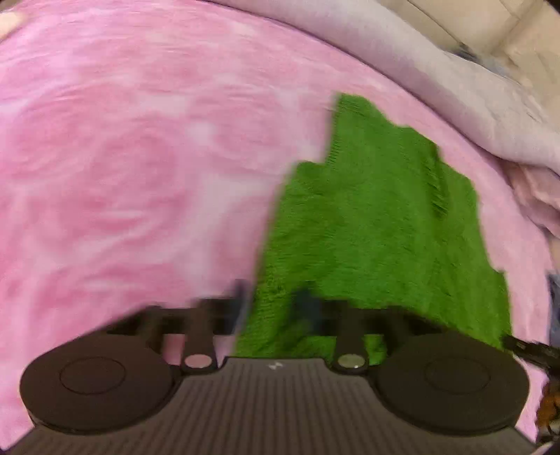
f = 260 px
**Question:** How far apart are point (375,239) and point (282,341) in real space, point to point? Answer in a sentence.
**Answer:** As the crow flies, point (375,239) to point (282,341) is 114 millimeters.

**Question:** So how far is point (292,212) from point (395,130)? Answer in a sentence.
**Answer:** The vector from point (292,212) to point (395,130) has a length of 226 millimeters.

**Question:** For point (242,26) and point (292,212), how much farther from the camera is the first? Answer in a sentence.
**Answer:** The camera's distance to point (242,26) is greater than its distance to point (292,212) by 153 millimeters.

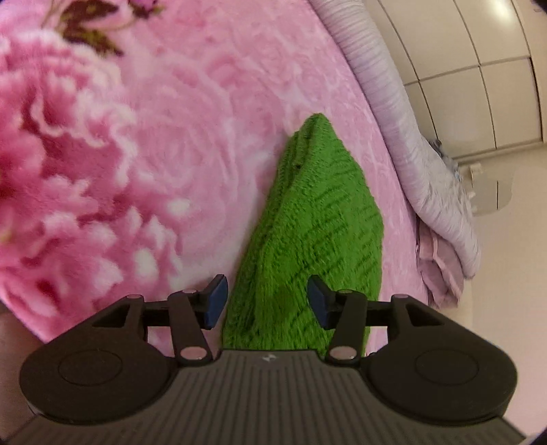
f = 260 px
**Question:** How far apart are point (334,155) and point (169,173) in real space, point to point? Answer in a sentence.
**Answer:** As the crow flies, point (334,155) to point (169,173) is 153 millimeters.

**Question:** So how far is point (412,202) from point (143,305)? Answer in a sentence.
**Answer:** The vector from point (412,202) to point (143,305) has a length of 948 millimeters.

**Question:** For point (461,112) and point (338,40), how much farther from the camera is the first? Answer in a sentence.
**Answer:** The camera's distance to point (461,112) is greater than its distance to point (338,40) by 975 millimeters.

